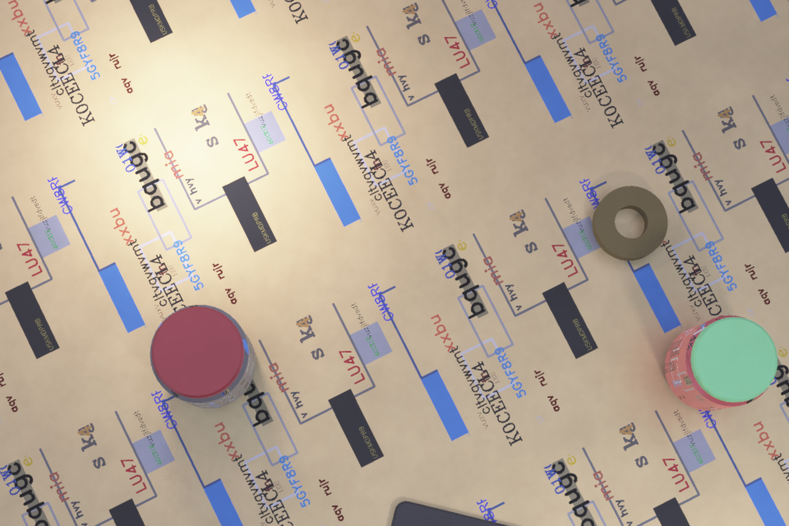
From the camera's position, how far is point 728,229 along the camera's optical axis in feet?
5.313

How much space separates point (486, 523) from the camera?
1.568 m

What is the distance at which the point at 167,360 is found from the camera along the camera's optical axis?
1443 millimetres

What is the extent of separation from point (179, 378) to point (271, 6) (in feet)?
1.333

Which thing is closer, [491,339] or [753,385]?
[753,385]

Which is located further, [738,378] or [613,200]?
[613,200]

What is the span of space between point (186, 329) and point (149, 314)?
15.5 cm

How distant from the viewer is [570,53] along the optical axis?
1.637m

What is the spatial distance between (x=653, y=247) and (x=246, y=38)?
44.5 centimetres

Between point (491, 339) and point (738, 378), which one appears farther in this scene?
point (491, 339)

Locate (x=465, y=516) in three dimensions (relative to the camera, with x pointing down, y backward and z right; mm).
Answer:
(239, -1569, 67)

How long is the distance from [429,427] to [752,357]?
313 millimetres

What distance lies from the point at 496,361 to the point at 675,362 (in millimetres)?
172

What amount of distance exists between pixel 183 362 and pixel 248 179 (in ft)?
0.789

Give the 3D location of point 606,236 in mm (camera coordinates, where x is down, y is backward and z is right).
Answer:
(-26, -1596, 203)

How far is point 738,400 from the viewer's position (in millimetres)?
1474

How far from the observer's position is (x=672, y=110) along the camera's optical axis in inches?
64.29

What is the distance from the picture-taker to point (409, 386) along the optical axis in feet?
5.219

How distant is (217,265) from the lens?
5.251 ft

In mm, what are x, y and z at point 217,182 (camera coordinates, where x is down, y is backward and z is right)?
(-77, -1611, -171)

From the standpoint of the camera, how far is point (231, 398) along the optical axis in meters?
1.526
